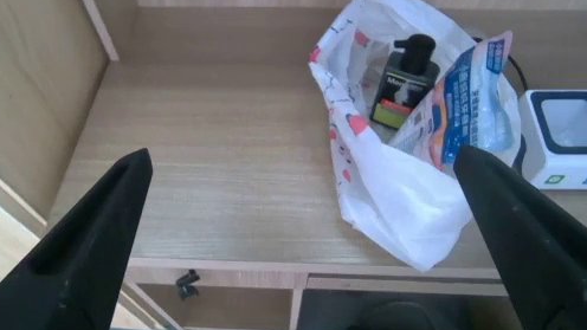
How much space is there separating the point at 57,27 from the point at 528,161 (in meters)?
0.593

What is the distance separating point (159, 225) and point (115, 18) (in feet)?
1.112

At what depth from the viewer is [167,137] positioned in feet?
1.681

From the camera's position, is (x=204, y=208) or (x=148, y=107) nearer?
(x=204, y=208)

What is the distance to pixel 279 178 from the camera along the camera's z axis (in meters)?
0.484

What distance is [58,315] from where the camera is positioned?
0.071 metres

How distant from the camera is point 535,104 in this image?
0.487 m

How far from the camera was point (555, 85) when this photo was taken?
0.604 m

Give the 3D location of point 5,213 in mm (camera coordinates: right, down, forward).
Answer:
(-328, 55, 422)

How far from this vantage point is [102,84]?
561mm

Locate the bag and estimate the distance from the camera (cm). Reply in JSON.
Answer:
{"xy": [395, 194], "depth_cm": 38.5}

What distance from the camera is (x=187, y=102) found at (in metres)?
0.550

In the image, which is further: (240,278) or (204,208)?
(240,278)

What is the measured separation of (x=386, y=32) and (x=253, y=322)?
2.309ft

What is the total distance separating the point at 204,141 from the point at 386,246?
0.261 m

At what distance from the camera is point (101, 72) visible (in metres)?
0.578

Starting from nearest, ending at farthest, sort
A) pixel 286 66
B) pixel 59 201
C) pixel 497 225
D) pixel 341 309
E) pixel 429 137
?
pixel 497 225 → pixel 429 137 → pixel 59 201 → pixel 286 66 → pixel 341 309

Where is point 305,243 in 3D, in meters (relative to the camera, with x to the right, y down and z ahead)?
(0.012, 0.087, 0.436)
